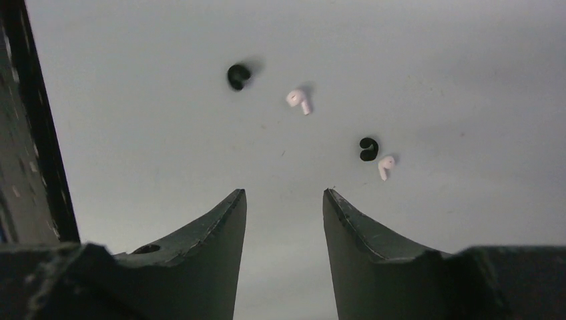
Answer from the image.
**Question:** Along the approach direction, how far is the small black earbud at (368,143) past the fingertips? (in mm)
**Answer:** Looks like 142 millimetres.

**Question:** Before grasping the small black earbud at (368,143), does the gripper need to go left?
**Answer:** No.

